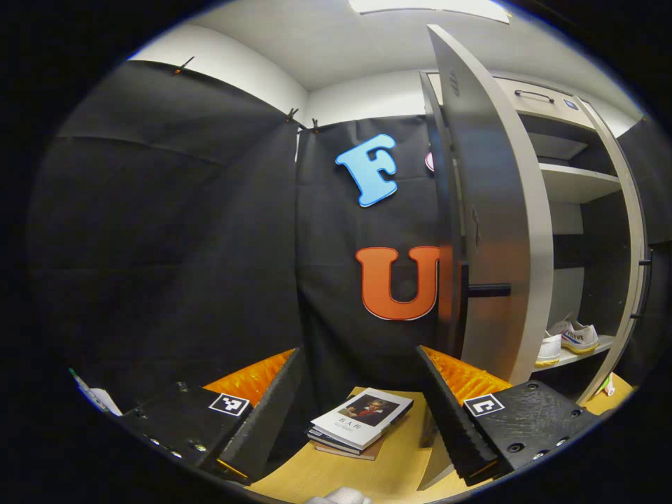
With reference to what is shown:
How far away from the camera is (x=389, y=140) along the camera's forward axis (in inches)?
34.07

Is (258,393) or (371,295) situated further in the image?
(371,295)

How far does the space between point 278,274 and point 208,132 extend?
66.2cm

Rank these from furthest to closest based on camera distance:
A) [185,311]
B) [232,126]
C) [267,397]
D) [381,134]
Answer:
[381,134] → [232,126] → [185,311] → [267,397]

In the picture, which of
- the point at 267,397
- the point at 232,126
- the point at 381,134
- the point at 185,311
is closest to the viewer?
the point at 267,397

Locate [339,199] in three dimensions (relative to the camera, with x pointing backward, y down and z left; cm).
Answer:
(-92.3, -25.4, -1.3)

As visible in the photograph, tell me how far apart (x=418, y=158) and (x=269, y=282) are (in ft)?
2.706

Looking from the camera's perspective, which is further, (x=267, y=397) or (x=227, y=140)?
(x=227, y=140)

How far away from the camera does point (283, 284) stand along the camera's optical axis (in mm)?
838

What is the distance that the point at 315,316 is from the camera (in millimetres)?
910

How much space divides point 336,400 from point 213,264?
90.4 cm

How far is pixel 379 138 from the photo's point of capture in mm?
881

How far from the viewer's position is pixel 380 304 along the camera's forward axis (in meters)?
0.833

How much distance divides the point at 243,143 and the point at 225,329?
2.447ft

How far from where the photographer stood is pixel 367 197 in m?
0.897

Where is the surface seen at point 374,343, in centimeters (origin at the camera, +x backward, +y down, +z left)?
(-82.9, 42.2, -14.9)

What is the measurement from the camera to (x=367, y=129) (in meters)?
0.905

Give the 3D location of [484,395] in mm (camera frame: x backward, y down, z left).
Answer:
(-68, 79, -68)

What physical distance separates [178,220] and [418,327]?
3.058 ft

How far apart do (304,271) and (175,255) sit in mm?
528

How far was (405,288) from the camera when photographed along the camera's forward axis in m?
0.811

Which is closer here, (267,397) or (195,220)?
(267,397)

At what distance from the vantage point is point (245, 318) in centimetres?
69.0
